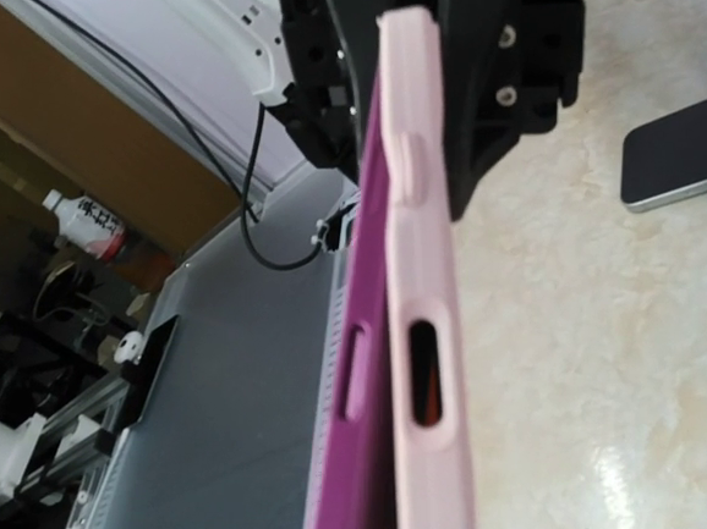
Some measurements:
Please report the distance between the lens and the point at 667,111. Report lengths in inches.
15.1 in

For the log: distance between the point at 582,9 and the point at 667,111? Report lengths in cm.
24.3 cm

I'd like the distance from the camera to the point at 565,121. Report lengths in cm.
46.1 cm

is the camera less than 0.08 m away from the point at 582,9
nope

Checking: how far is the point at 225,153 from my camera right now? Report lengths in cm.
83.2 cm

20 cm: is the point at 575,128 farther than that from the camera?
yep

